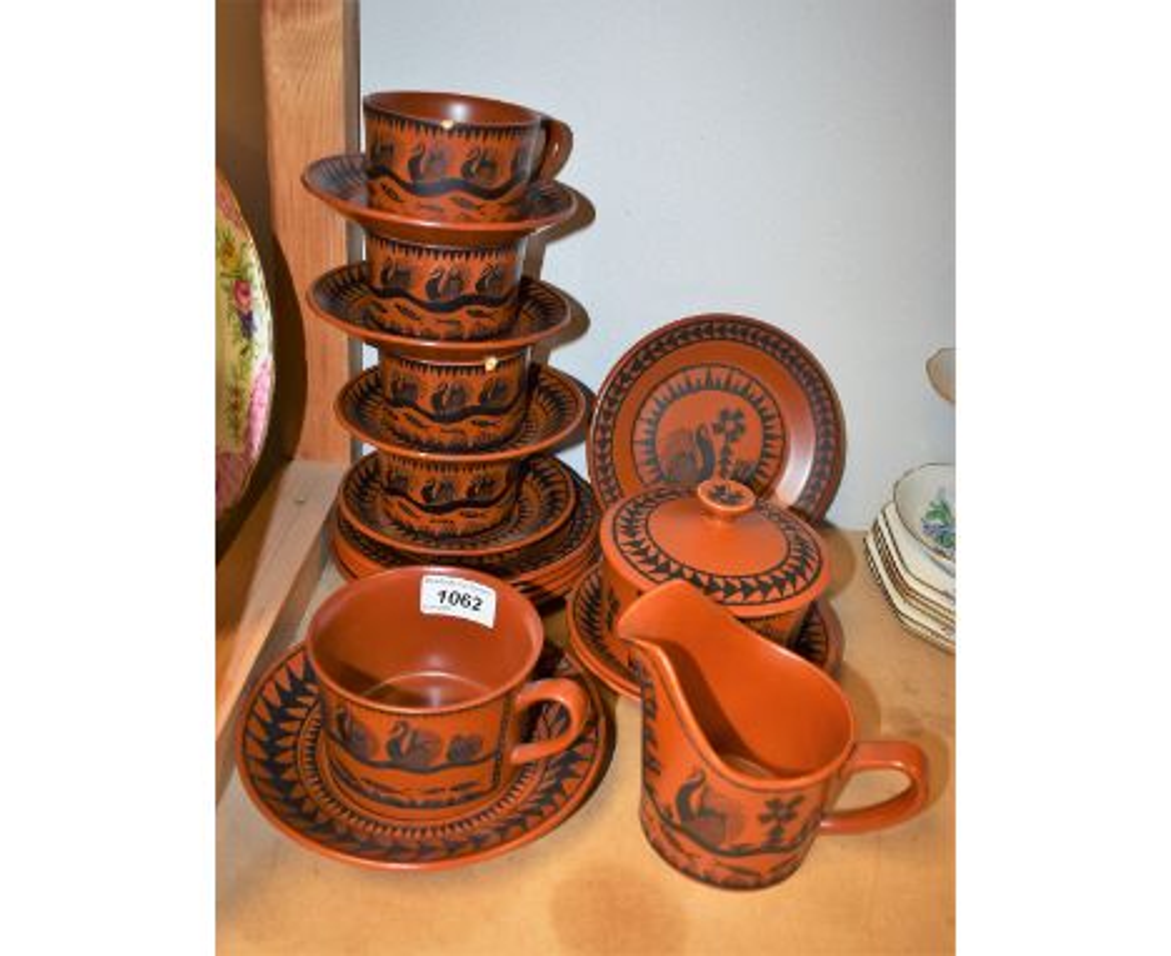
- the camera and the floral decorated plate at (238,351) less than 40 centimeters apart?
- nope
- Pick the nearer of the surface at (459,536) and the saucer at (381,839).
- the saucer at (381,839)
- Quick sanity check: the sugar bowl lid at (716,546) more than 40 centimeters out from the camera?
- yep
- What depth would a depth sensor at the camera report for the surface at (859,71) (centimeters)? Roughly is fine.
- ~93 centimeters
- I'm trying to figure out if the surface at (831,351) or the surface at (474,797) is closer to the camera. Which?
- the surface at (474,797)
